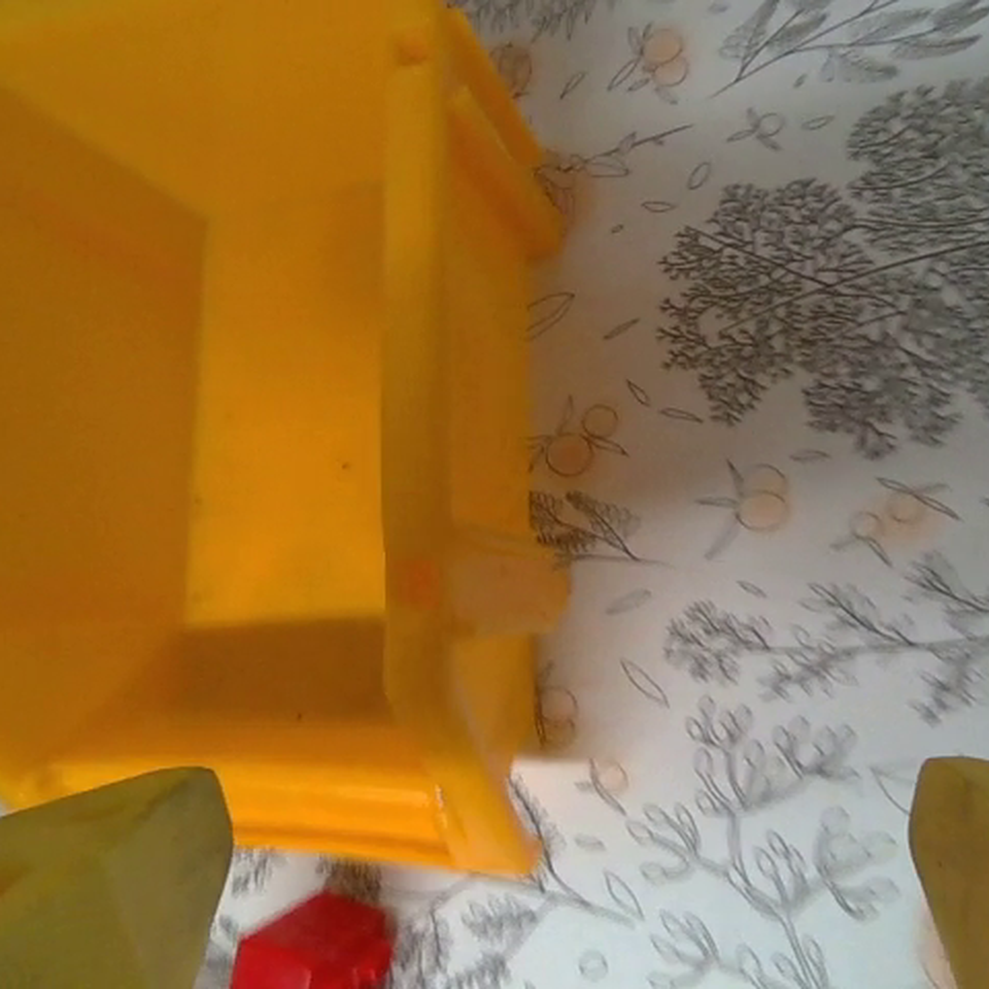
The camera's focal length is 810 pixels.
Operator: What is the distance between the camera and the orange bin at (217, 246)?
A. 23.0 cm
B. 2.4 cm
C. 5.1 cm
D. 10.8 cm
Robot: A
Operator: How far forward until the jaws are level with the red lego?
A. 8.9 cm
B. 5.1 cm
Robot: B
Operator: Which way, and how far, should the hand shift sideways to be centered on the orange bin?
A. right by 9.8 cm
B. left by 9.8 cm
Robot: B
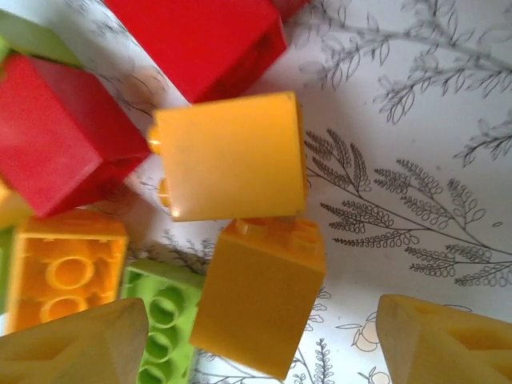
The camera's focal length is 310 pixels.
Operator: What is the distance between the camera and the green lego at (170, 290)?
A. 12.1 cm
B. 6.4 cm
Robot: A
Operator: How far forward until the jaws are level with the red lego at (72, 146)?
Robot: 1.9 cm
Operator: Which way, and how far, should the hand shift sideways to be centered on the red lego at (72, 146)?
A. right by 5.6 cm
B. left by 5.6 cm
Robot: B
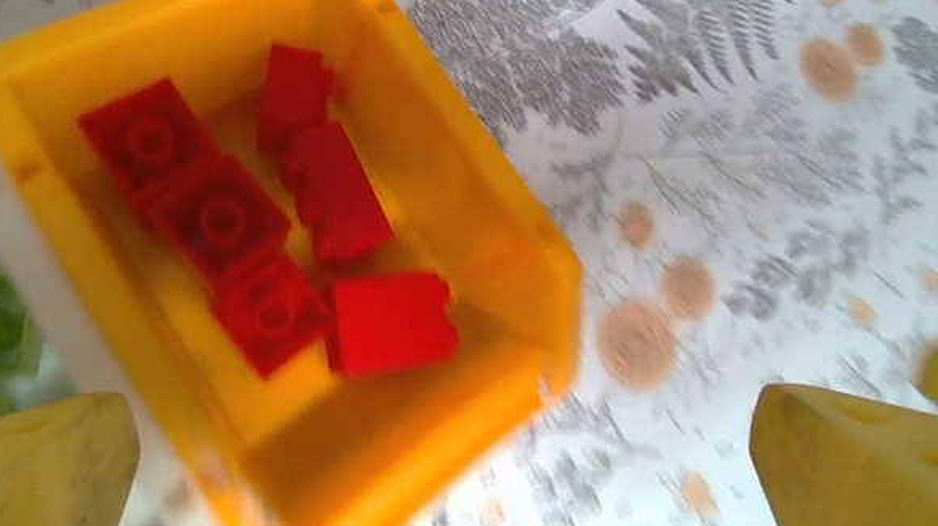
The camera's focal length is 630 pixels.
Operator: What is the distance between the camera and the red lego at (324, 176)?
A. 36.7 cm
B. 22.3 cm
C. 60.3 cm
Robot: B
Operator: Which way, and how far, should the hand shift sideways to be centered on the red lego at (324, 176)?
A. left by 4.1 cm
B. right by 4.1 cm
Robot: A
